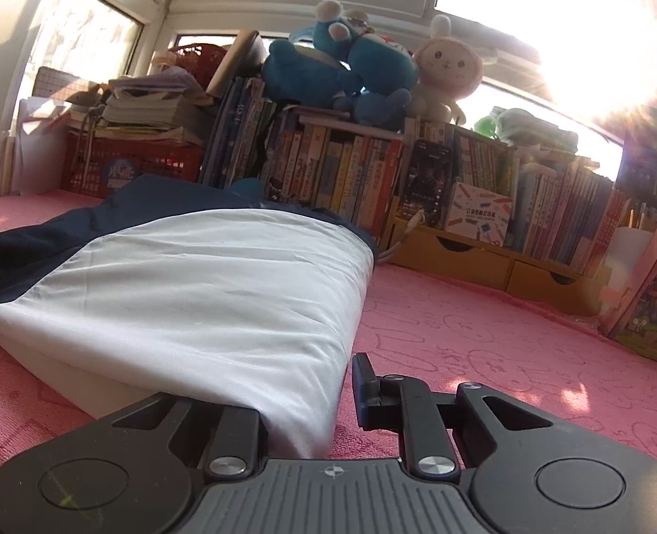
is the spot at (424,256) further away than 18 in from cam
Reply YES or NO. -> YES
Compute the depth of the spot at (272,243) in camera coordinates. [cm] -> Roughly 21.2 cm
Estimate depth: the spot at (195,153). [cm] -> Roughly 59.1 cm
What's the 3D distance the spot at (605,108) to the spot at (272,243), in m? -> Roughly 0.962 m
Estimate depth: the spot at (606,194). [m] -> Roughly 0.575 m
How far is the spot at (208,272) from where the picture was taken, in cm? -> Roughly 15.7 cm
